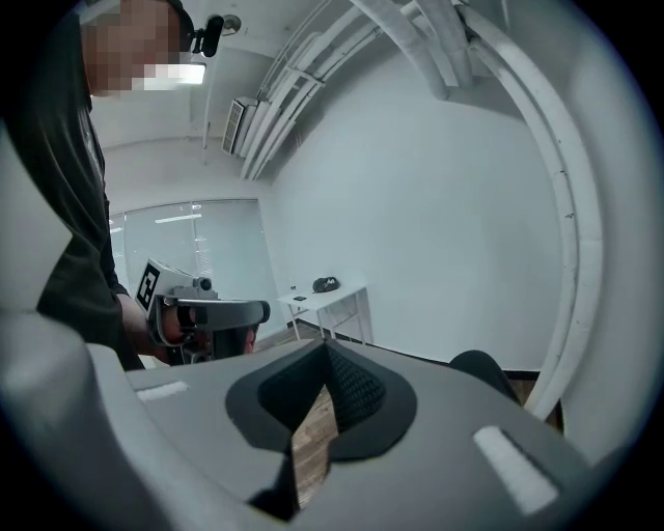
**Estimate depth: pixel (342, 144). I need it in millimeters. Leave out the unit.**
1368

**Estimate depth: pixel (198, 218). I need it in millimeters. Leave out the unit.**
2031

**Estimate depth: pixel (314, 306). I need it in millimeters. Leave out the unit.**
1294

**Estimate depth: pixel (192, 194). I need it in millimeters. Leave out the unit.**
1936

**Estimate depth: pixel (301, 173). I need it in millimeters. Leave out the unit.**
1962

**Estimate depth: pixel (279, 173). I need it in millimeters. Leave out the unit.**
2397

